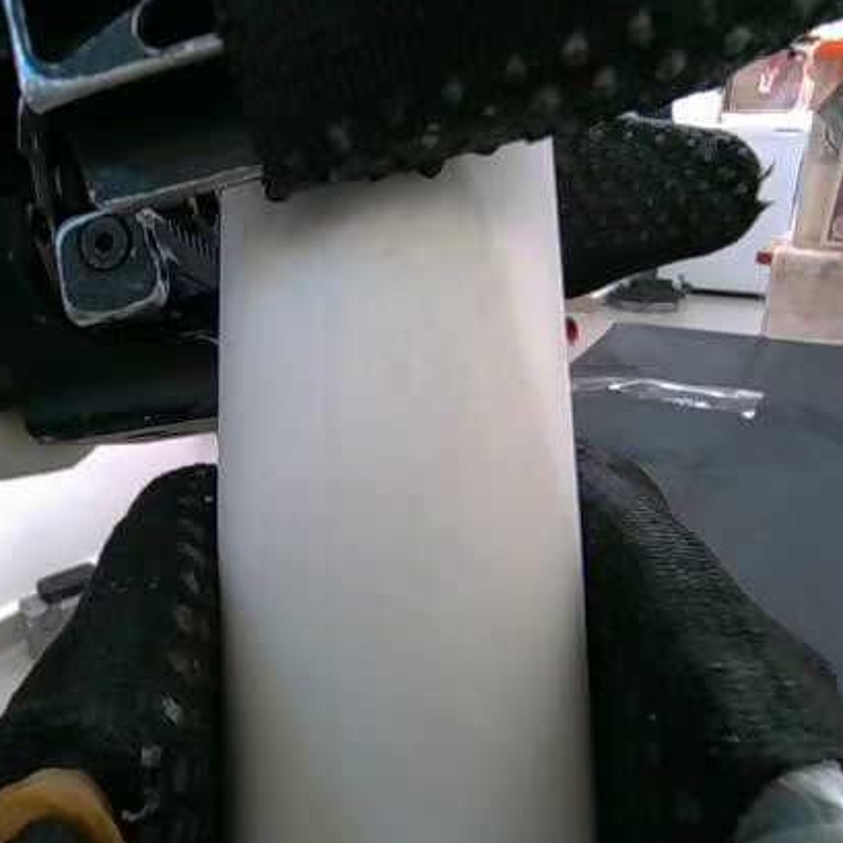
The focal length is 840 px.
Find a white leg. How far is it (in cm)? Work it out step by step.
Location: (402, 611)
Opposite edges: (221, 558), (578, 558)
Apparent size = 578 - 221 = 357 px
Real size ≈ 3.0 cm
Distance = focal length × real size / apparent size = 840 × 3.0 / 357 = 7.1 cm
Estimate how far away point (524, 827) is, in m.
0.066
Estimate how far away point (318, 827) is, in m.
0.066
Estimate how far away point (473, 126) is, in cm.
6.0
